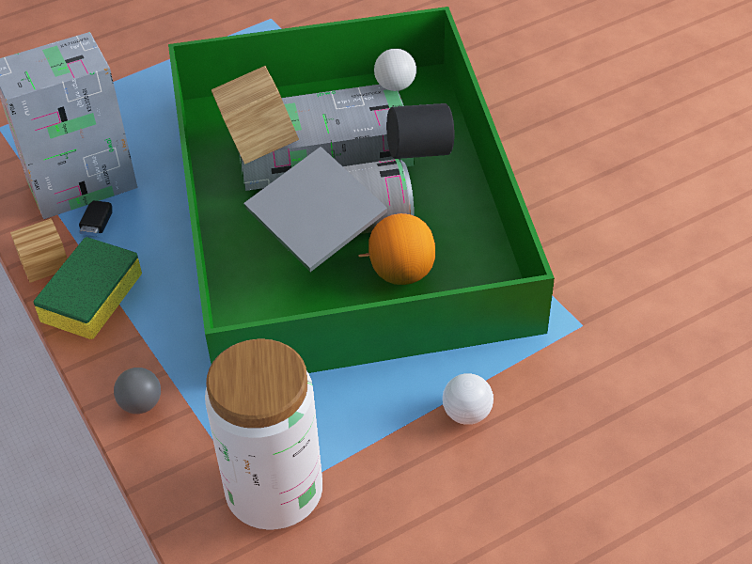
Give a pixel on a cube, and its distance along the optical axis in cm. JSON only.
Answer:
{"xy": [255, 115], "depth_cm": 116.3}

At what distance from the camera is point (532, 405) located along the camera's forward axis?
3.465ft

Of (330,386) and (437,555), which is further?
(330,386)

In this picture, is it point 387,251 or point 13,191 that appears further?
point 13,191

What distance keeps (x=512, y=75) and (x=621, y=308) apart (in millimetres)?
347

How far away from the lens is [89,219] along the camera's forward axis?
1203 millimetres

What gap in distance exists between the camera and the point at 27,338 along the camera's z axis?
7.411 feet

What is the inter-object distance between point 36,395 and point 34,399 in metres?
0.01

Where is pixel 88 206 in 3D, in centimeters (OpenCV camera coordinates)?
(-28.4, -7.5, 121.6)

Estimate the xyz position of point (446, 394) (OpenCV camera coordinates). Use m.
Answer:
(0.059, 0.094, 1.025)

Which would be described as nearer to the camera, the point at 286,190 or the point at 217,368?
the point at 217,368

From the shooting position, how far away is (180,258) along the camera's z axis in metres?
1.18

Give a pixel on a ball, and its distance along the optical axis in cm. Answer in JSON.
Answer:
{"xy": [467, 399], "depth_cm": 101.4}

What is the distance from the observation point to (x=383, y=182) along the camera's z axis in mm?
1149

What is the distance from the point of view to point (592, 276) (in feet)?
3.78

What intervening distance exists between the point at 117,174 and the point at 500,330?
1.373 ft

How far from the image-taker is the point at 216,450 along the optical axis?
93.0 centimetres

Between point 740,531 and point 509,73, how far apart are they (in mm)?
592

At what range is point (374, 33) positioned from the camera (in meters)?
1.32
